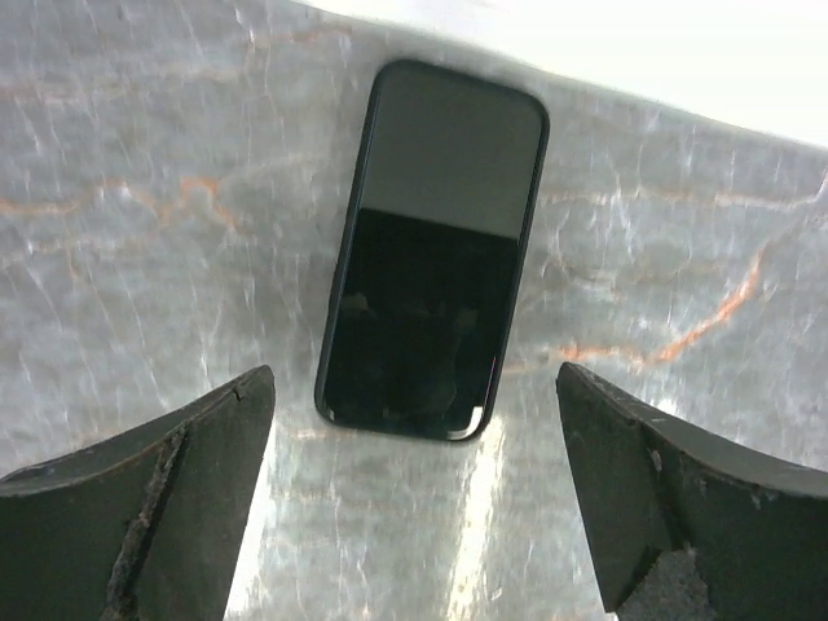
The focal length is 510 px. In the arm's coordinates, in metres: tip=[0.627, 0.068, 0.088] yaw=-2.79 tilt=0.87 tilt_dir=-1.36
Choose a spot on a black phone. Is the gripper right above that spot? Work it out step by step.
Black phone: pixel (427, 277)
Going straight down, the gripper lands at: (392, 353)
Offset right in the image: about 0.015 m
Offset up in the image: about 0.032 m
Image right, in the arm's axes = (cos(yaw), sin(yaw)) = (cos(-2.79), sin(-2.79)) = (-0.939, -0.344)
Image up, in the arm's axes = (-sin(yaw), cos(yaw)) = (0.344, -0.939)
Move = offset right * image right + offset up * image up = 0.015 * (-0.939, -0.344) + 0.032 * (0.344, -0.939) = (-0.003, -0.035) m
Goal = tip + move = (0.627, 0.068) + (-0.003, -0.035) = (0.624, 0.033) m
Distance to move = sqrt((-0.003)^2 + (-0.035)^2) = 0.035 m
Lined up (within 0.02 m)? 0.035 >= 0.02, so no
